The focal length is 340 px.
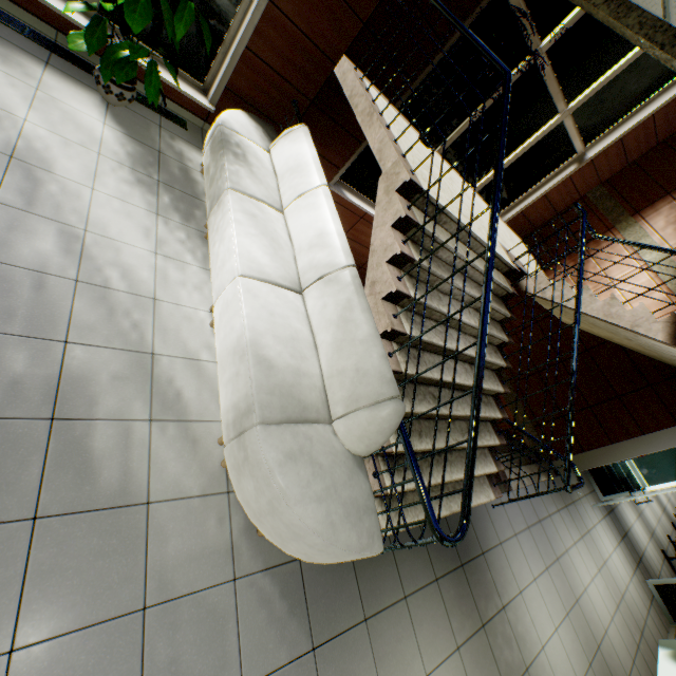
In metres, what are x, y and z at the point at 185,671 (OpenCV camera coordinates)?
(-0.78, 1.69, 1.72)

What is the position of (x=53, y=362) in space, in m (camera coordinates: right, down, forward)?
(-1.70, 0.15, 2.02)

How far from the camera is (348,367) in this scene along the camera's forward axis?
246cm

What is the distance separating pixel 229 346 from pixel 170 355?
1.61ft

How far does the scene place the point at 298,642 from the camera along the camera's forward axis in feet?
6.98

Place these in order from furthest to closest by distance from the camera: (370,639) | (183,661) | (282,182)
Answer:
(282,182)
(370,639)
(183,661)

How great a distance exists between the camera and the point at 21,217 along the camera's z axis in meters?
2.32

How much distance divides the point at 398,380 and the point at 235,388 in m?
1.54

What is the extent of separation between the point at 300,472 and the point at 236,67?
456 centimetres

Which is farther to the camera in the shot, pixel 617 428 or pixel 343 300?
pixel 617 428

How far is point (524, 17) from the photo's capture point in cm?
359

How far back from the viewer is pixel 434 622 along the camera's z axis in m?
2.90

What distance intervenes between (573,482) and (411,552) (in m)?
5.91

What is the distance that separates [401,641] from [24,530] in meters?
2.64

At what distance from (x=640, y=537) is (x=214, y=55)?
12928mm

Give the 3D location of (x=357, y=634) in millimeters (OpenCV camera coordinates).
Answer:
(139, 2108, 2404)

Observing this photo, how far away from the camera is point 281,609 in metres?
2.16

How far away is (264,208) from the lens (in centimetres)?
328

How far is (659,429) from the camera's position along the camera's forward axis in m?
5.84

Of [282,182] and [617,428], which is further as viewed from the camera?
[617,428]

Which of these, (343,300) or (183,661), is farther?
(343,300)

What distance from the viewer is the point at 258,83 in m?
4.18

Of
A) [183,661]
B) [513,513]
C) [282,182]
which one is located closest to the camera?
[183,661]
